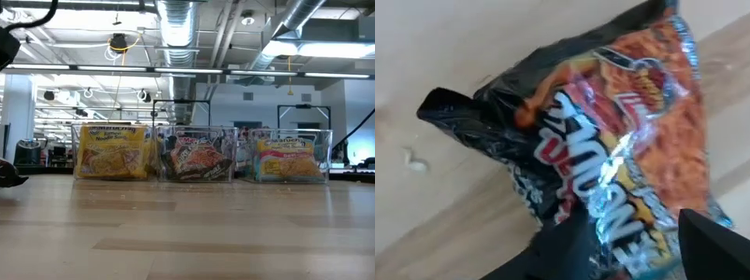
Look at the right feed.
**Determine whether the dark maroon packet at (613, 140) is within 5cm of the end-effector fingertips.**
yes

